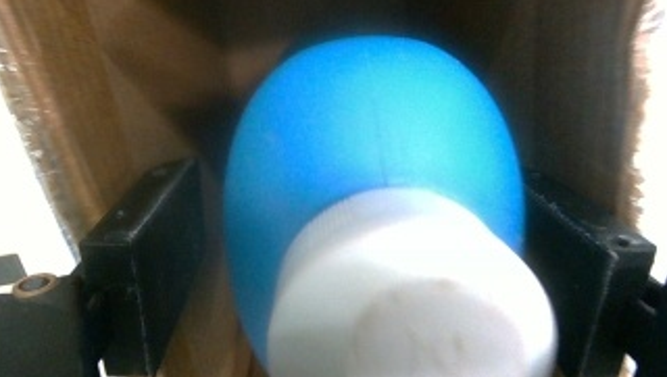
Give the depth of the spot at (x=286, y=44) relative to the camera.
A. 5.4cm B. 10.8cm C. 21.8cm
C
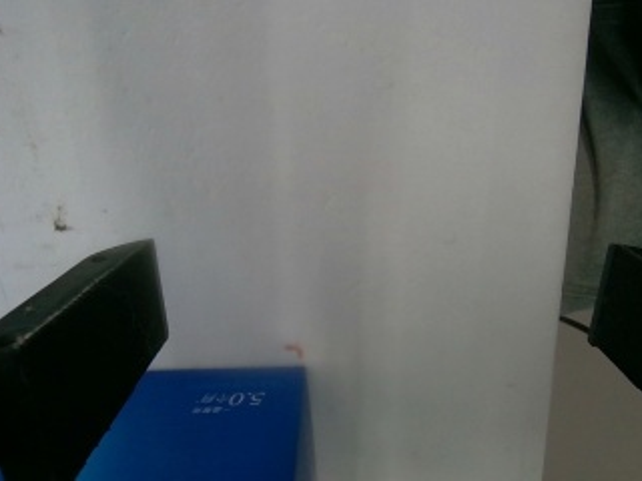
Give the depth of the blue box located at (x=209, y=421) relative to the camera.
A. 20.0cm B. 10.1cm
A
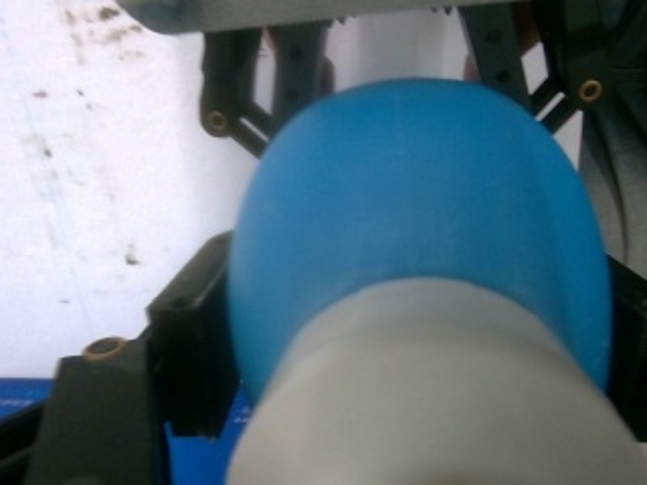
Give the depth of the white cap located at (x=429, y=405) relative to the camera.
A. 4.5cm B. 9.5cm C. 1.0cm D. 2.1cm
A
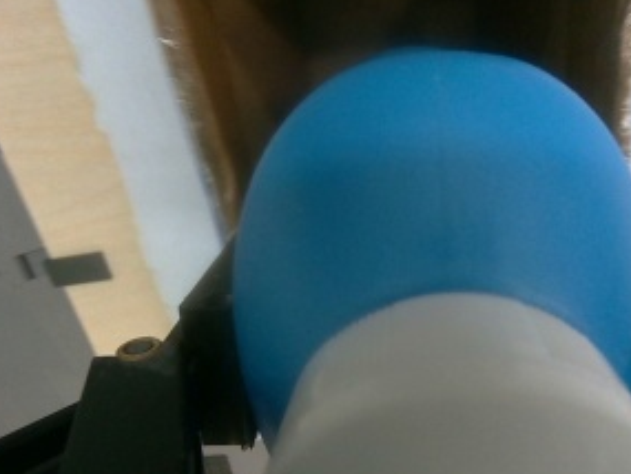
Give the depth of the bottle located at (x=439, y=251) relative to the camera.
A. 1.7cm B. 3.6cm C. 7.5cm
C
